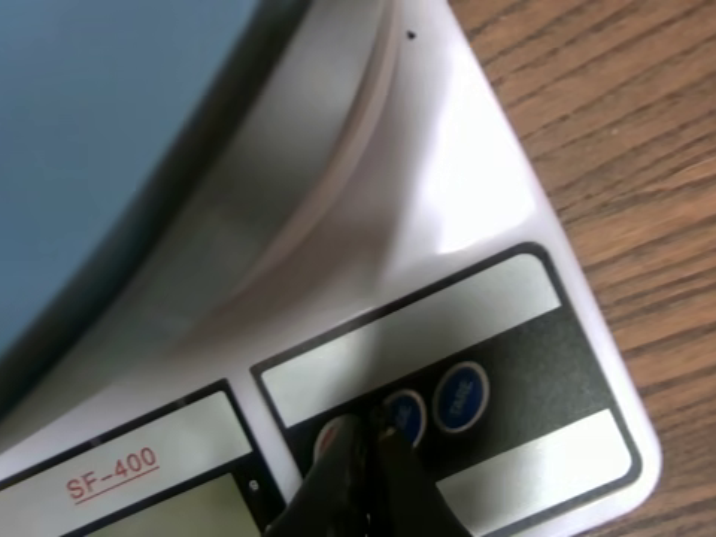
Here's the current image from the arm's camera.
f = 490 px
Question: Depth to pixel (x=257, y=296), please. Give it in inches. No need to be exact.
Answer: Its depth is about 4 in.

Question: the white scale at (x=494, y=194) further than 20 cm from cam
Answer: nope

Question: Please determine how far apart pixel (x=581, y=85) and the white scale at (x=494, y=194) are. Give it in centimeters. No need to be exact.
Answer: About 5 cm.

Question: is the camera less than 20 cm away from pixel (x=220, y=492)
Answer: yep

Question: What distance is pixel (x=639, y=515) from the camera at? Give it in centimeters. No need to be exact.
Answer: 11 cm from the camera.

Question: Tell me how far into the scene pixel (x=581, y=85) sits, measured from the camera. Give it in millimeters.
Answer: About 121 mm from the camera.

